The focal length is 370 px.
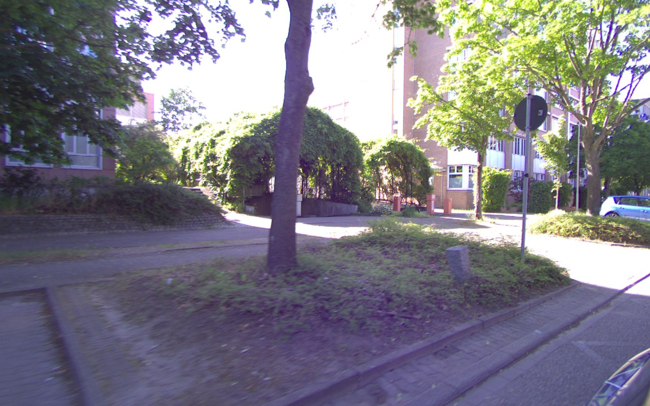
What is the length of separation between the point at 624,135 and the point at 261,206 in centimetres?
2893

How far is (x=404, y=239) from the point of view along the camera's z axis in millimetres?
7462

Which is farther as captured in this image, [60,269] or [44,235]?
[44,235]

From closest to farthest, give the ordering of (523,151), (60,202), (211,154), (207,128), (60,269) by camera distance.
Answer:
(60,269)
(60,202)
(211,154)
(207,128)
(523,151)

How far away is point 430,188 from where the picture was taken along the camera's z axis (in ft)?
95.8

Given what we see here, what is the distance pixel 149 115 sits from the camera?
44.7m

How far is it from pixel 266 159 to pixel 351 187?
429 inches

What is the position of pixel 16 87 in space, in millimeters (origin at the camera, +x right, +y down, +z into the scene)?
(-7949, -2868, 9412)

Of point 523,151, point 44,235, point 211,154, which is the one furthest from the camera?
point 523,151

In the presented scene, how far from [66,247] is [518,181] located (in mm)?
35216

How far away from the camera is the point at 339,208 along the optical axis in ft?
80.6

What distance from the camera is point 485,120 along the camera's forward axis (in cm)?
1646

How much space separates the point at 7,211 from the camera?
939 cm

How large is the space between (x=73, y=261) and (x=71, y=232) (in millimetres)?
3977

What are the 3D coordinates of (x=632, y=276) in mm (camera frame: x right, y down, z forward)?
(5877, 1347, 7275)

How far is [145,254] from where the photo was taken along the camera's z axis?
7.19 m

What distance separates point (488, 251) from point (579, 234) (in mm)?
8600

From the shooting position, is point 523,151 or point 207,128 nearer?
point 207,128

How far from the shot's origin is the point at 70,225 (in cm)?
976

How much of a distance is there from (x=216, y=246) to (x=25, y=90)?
21.2ft

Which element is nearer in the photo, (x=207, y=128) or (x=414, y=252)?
(x=414, y=252)

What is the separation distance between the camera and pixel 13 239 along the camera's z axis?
8.46 m

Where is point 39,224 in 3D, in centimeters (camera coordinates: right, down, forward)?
(-724, 54, 934)
